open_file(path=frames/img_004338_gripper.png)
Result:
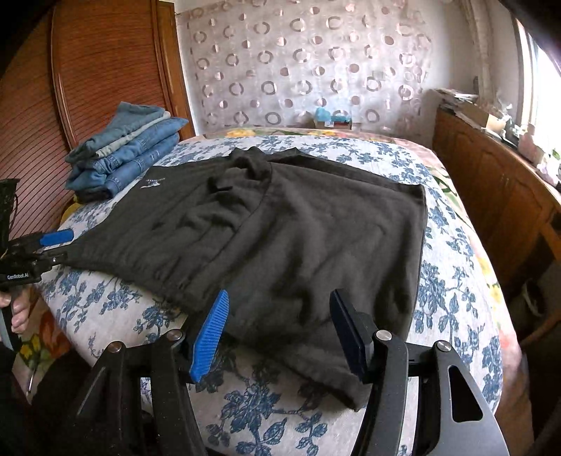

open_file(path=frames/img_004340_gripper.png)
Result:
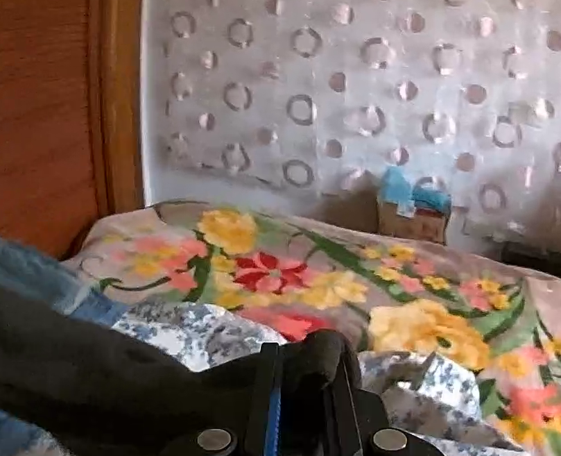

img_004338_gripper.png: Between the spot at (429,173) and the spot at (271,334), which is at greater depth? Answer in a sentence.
It would be the spot at (429,173).
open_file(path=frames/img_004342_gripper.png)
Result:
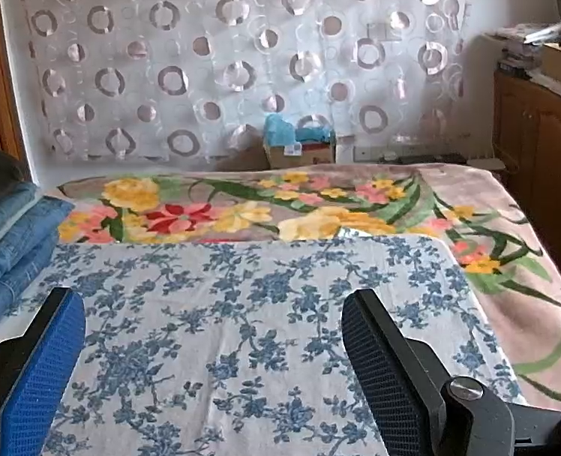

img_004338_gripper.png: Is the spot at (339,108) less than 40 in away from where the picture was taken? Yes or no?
no
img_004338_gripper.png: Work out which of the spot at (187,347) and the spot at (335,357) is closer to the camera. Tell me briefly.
Should be the spot at (187,347).
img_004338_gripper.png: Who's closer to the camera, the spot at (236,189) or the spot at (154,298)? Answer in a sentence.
The spot at (154,298) sits closer.
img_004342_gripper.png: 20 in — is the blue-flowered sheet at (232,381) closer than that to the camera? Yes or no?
yes
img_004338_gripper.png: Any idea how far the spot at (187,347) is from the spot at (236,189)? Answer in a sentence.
I get 8.2 in.
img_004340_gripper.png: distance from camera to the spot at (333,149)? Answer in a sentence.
Its depth is about 75.0 in.
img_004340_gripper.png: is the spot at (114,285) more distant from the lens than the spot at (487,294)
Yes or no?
no
